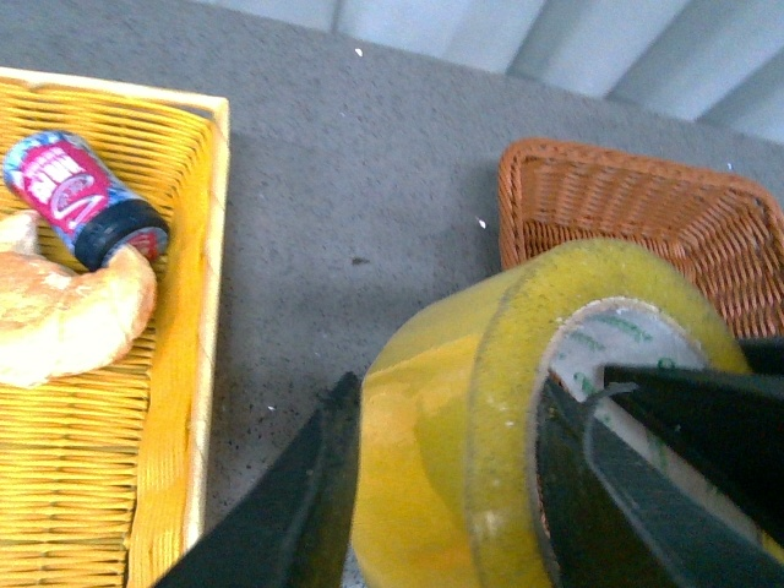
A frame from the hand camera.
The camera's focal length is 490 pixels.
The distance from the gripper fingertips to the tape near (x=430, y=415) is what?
0.7 centimeters in a straight line.
